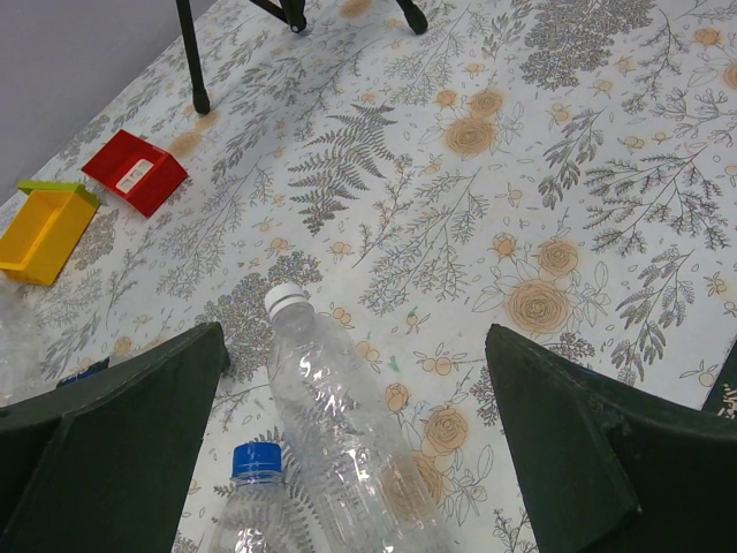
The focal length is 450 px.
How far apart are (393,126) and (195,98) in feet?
0.781

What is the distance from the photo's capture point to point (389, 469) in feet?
0.954

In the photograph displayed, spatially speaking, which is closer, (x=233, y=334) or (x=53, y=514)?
(x=53, y=514)

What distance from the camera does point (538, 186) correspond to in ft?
1.171

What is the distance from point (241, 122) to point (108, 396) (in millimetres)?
462

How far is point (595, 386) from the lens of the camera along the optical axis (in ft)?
0.301

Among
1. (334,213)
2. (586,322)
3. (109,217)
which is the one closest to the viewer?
(586,322)

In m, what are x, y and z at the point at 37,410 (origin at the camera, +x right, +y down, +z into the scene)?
(-0.056, 0.023, 0.077)

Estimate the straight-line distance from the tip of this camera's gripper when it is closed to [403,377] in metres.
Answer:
0.177

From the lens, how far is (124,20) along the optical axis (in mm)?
579

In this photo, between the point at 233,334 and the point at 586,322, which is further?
the point at 233,334

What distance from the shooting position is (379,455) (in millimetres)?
296

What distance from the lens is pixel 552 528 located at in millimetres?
100

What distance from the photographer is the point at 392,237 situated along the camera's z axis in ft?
1.222

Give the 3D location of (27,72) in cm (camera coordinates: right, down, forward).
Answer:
(-39.0, -24.5, 52.4)

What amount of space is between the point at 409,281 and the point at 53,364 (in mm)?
334

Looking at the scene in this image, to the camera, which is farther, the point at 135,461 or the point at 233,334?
the point at 233,334

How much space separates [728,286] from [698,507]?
0.299 metres

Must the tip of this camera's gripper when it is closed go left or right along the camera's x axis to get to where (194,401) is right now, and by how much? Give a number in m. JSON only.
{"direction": "left", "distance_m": 0.045}

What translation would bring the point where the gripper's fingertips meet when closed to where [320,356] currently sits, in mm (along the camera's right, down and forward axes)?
(-28, 39, 189)

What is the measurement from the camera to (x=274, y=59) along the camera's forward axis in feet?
1.755

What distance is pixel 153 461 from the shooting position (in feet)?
0.336

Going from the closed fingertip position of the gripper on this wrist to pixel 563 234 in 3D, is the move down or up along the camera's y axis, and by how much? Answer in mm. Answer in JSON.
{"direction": "up", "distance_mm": 52}

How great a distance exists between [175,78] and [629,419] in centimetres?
64.0

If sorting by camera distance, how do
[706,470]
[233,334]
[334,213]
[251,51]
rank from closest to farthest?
[706,470] → [233,334] → [334,213] → [251,51]

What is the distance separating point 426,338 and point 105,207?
388 mm

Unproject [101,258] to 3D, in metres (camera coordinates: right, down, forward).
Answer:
(-0.263, -0.023, 0.458)
